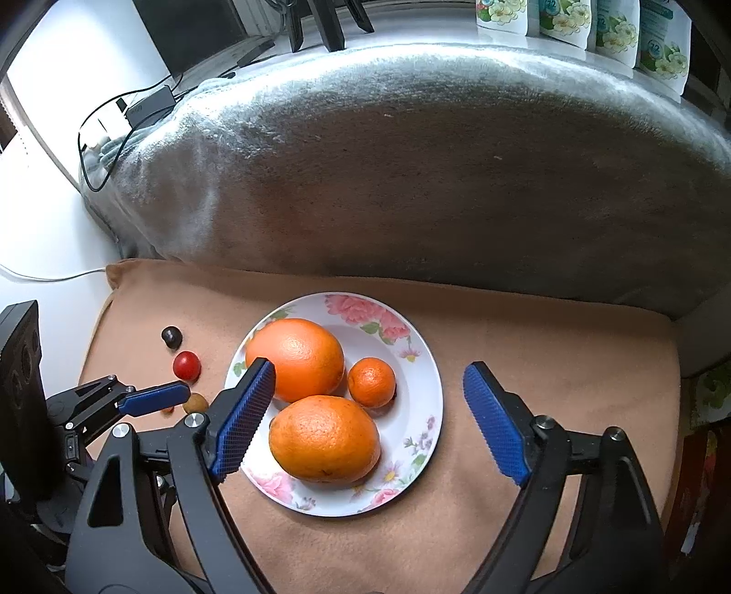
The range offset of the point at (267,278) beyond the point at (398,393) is 9.4 cm.
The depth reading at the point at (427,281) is 23.5 cm.
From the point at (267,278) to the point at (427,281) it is 17.0 cm.
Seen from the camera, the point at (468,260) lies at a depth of 19.6 cm.
